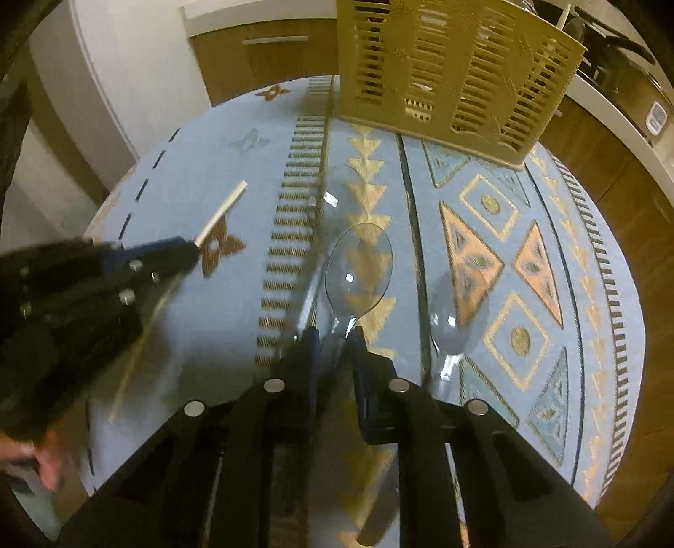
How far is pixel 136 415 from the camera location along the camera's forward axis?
109 mm

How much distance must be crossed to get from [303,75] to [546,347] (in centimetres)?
55.9

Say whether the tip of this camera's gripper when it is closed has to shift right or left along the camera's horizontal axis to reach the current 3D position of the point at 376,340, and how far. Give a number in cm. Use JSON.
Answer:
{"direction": "right", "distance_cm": 2.0}

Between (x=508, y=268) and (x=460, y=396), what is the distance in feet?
0.290

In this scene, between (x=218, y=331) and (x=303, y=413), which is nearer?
(x=303, y=413)

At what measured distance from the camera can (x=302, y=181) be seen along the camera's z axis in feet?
0.571

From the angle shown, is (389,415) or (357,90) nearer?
(389,415)

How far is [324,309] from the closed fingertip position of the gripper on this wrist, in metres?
0.021

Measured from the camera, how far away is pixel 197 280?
0.145 meters

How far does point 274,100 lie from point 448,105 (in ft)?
0.587

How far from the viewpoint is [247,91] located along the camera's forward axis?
0.460 metres

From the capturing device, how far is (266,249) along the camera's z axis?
0.152 m

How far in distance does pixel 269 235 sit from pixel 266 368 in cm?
8.0

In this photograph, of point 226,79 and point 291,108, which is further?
point 226,79

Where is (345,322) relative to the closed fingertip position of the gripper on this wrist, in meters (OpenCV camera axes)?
(0.004, -0.011, 0.005)

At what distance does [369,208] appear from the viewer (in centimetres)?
16.3

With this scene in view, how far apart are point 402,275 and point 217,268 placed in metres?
0.111

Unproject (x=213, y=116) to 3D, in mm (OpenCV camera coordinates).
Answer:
(-134, -174, 224)

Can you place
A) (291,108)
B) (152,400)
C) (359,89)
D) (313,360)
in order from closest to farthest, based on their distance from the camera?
(313,360)
(152,400)
(359,89)
(291,108)

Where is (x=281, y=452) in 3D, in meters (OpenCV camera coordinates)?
(-0.027, 0.090, 0.107)

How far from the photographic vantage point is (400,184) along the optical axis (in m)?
0.172

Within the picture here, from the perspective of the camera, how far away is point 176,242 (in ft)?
0.438

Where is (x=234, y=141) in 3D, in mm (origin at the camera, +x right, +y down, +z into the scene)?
(-90, -119, 199)

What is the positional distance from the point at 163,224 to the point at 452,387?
222mm

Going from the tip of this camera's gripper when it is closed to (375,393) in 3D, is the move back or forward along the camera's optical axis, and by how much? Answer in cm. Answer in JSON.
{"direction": "back", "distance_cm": 5.2}

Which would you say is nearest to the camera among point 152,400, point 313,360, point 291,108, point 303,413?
point 303,413

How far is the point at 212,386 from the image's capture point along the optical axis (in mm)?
120
